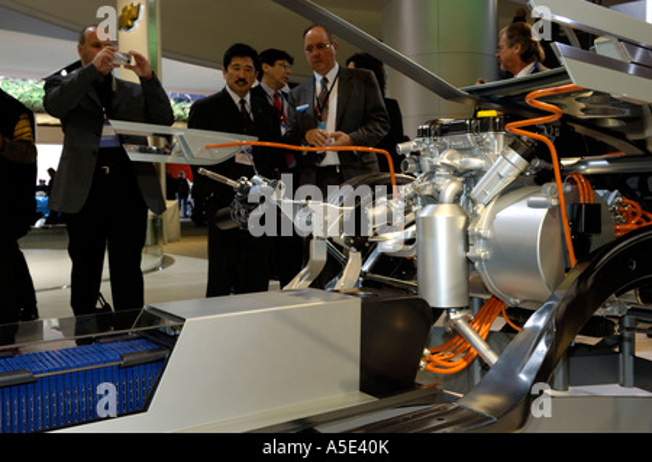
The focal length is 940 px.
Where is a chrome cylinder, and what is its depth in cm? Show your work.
Pixel: (442, 257)
Edges: (439, 204), (445, 307)
Size in the image = √((445 - 439)² + (307 - 204)²) = 103 px
Real size ≈ 31.4 cm
Distance = focal length · real size / size in the image = 940 · 31.4 / 103 = 286.6 cm
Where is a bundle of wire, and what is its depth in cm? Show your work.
Pixel: (460, 346)
Edges: (429, 371), (504, 304)
Size in the image = √((504 - 429)² + (371 - 304)²) = 101 px
Real size ≈ 35.1 cm
Distance = focal length · real size / size in the image = 940 · 35.1 / 101 = 326.7 cm
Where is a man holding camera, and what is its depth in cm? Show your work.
Pixel: (105, 171)
Edges: (96, 26), (116, 310)
Size in the image = √((116 - 96)² + (310 - 26)²) = 285 px
Real size ≈ 136.9 cm
Distance = focal length · real size / size in the image = 940 · 136.9 / 285 = 451.5 cm
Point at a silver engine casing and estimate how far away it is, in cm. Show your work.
Pixel: (481, 215)
Edges: (441, 122), (522, 306)
Size in the image = √((522 - 441)² + (306 - 122)²) = 201 px
Real size ≈ 62.3 cm
Distance = focal length · real size / size in the image = 940 · 62.3 / 201 = 291.4 cm
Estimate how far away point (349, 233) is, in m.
3.167
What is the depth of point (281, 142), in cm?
510.8
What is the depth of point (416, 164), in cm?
325.4
